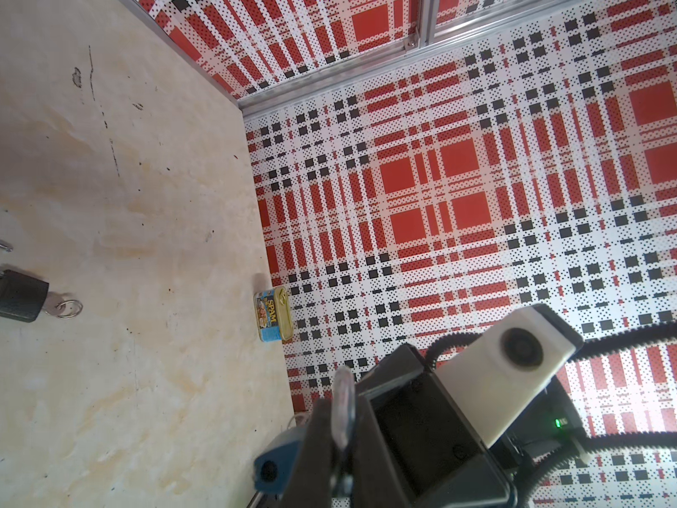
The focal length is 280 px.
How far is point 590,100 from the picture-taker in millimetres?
586

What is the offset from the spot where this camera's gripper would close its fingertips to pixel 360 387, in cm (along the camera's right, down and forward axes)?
(1.3, 1.9, 6.4)

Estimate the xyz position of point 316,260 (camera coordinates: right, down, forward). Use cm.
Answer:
(-5.4, 1.6, 71.4)

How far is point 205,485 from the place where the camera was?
374 mm

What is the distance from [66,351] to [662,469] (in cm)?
99.0

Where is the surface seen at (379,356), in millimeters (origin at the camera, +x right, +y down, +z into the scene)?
(98, 227, 680)

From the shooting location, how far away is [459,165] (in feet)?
2.102

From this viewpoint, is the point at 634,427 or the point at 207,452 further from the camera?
the point at 634,427

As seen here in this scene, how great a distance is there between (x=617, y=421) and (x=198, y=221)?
881 millimetres

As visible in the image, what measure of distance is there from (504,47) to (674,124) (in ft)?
1.173

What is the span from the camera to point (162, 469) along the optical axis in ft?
1.059

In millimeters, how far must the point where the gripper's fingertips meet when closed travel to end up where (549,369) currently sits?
122

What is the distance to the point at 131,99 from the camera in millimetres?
379

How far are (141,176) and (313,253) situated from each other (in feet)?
1.333

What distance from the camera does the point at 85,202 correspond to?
0.970 feet

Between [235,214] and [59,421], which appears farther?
[235,214]

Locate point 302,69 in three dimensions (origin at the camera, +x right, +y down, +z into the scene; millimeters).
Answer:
(-84, -402, 664)

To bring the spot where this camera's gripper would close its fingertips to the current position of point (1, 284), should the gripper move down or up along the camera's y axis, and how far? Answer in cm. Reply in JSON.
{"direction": "up", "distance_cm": 2.8}

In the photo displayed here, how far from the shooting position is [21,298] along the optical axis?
225 millimetres

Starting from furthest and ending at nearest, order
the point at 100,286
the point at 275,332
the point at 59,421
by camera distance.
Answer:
the point at 275,332
the point at 100,286
the point at 59,421

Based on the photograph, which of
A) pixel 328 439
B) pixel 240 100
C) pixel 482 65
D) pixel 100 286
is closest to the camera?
pixel 328 439

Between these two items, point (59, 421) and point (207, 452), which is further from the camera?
point (207, 452)

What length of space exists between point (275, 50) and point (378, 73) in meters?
0.242

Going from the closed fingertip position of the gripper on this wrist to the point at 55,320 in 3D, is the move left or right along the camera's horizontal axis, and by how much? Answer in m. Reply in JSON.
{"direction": "left", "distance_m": 0.248}

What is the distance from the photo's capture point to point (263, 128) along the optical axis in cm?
74.2

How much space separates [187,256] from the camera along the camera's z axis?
0.422 metres

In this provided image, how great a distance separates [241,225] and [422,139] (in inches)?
17.44
